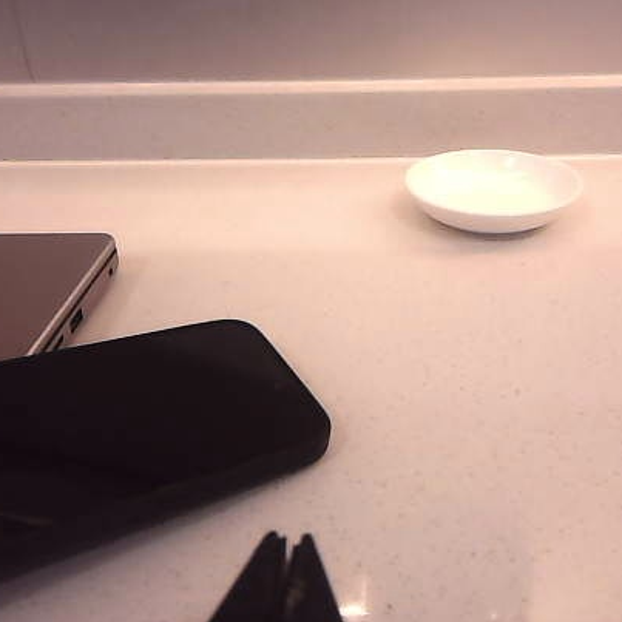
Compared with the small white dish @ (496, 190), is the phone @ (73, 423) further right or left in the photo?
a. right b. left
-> b
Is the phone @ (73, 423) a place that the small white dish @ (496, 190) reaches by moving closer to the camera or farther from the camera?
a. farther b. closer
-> b
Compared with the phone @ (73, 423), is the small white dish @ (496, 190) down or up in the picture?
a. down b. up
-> b
